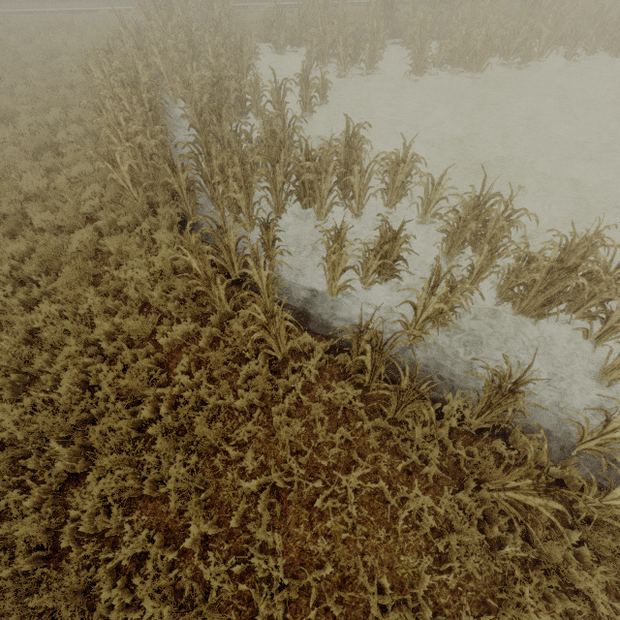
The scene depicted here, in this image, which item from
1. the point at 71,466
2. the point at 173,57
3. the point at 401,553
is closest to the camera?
the point at 401,553

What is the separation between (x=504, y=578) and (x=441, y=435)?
5.47 ft

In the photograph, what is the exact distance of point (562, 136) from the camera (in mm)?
9508

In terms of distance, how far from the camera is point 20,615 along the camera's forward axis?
3512 mm

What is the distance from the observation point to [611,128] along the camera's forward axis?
9562 mm

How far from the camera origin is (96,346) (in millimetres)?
5727

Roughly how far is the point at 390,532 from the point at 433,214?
6.17 m

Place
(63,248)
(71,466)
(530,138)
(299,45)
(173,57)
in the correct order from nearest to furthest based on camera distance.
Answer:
(71,466), (63,248), (530,138), (173,57), (299,45)

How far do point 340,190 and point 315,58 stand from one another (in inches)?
309

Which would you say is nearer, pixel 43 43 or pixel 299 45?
pixel 299 45

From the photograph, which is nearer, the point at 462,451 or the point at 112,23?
the point at 462,451

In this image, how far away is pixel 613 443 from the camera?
4.01 meters

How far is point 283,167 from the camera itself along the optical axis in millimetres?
6457

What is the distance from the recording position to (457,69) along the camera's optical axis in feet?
36.9

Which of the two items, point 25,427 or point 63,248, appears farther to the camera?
point 63,248

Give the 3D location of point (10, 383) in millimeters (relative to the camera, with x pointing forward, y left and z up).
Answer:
(5270, 5097, -1243)

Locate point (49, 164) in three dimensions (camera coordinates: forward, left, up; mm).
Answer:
(8625, 7237, 4056)

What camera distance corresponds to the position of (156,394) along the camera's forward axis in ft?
16.5

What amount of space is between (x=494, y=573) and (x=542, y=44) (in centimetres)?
1556

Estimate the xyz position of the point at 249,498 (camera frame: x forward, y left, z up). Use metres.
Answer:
(4.34, 0.85, -2.64)

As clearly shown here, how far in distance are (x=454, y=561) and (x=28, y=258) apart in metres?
9.80

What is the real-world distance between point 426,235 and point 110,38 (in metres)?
14.7

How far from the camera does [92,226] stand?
24.3 feet
